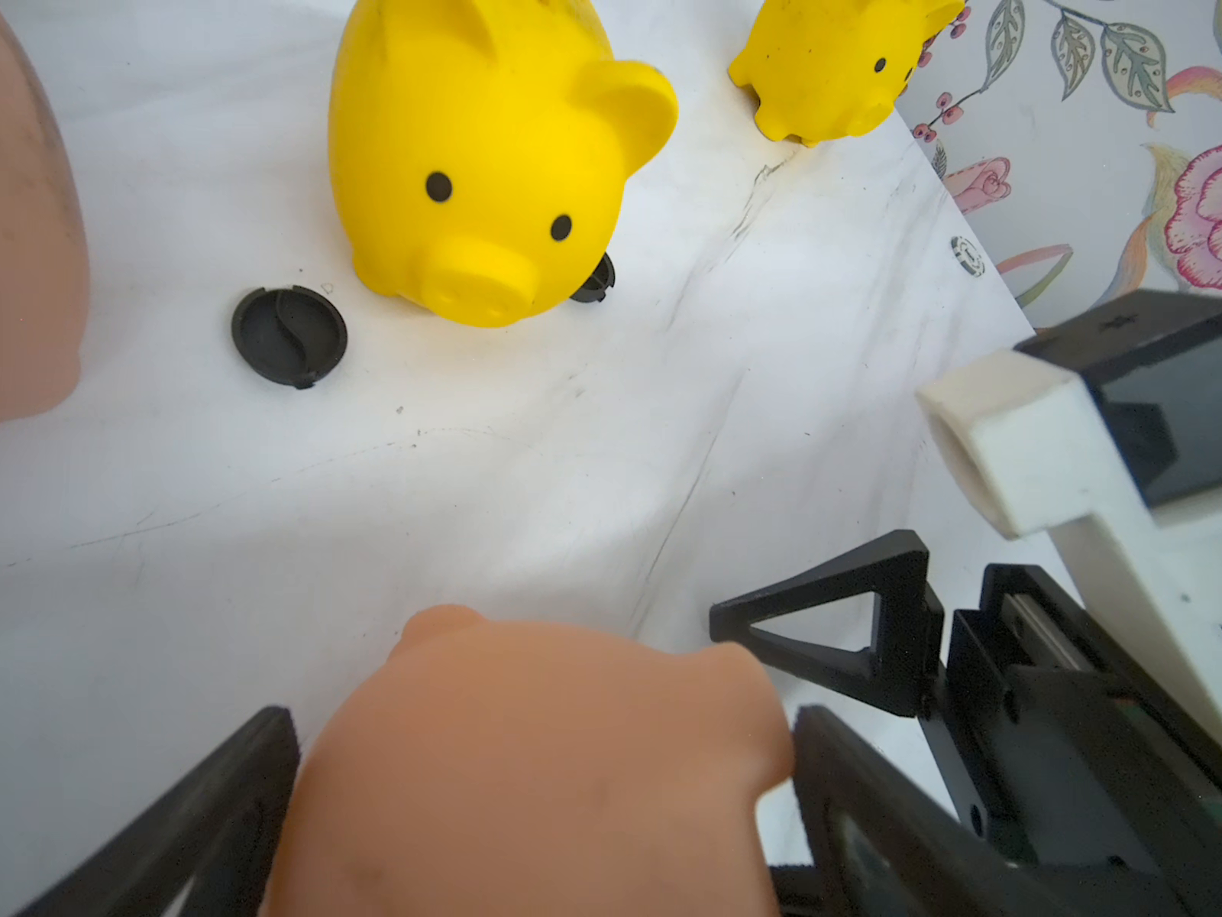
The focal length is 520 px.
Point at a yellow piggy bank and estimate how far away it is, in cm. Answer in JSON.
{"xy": [493, 125], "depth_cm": 13.3}
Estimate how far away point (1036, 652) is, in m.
0.137
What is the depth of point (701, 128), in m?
0.353
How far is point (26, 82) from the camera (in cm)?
10.8
